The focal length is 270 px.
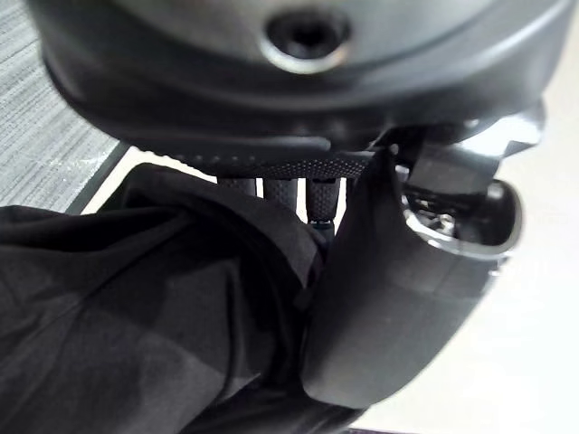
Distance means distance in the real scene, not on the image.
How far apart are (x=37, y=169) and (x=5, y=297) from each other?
72.1cm

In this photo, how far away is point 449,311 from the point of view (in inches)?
2.51

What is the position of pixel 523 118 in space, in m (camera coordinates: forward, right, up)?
(0.063, 0.050, 0.025)

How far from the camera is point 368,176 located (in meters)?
0.068

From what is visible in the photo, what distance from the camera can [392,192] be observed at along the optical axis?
6.0cm

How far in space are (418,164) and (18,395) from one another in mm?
110

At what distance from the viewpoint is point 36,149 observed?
1.919 feet

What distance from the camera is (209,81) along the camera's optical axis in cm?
4.8

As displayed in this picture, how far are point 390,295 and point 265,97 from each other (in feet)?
0.167

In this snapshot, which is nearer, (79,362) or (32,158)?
(79,362)

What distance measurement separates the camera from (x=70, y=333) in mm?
80

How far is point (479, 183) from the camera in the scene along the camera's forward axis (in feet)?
0.200

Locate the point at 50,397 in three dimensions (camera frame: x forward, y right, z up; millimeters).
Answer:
(69, -64, -43)

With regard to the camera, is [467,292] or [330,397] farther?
[330,397]

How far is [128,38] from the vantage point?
0.141 feet

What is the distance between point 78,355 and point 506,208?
117 millimetres

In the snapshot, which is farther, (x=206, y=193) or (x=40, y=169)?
(x=40, y=169)

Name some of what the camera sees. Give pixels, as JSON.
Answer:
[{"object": "black cloth", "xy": [163, 316]}]
